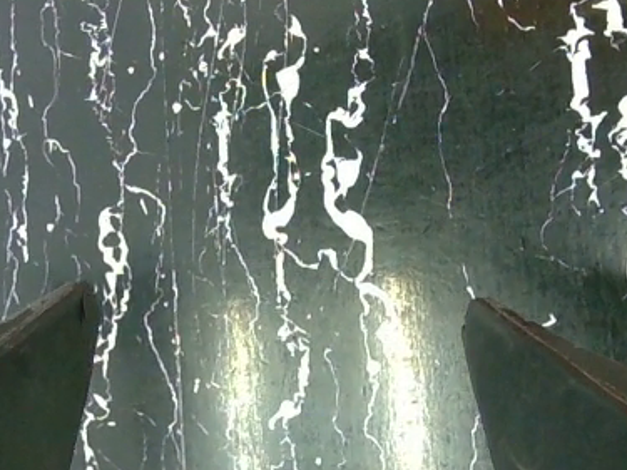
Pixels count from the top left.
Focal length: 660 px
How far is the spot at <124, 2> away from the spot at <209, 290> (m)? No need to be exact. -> 0.20 m
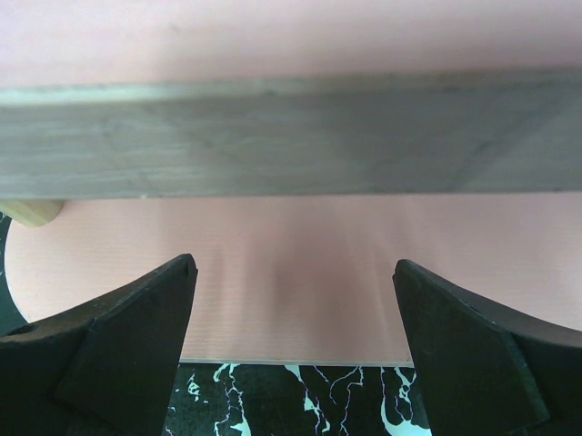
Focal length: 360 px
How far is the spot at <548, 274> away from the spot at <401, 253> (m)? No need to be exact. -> 0.08 m
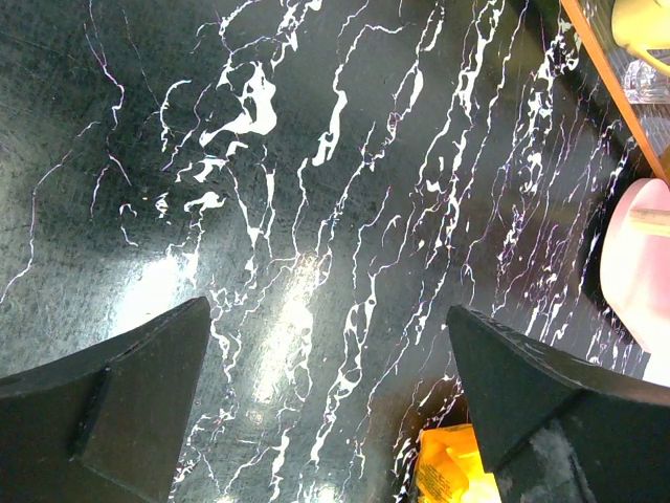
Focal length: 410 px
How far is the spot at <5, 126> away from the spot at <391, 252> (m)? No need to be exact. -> 0.24 m
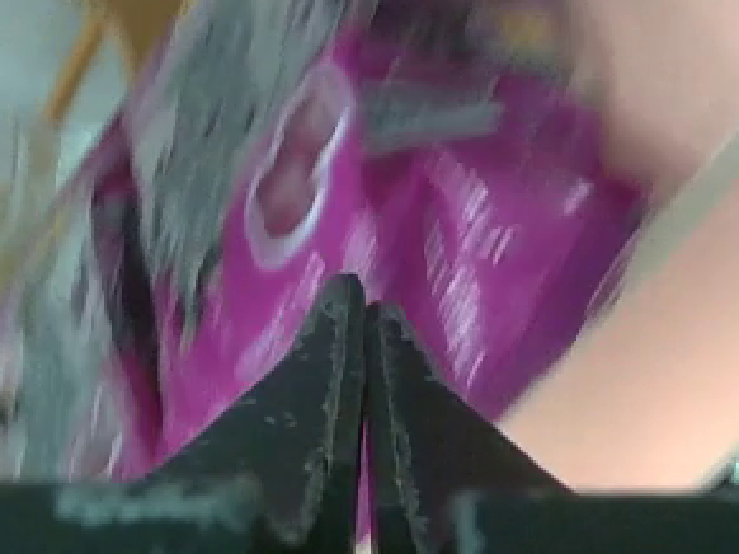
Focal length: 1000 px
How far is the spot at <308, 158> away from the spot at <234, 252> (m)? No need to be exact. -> 0.03 m
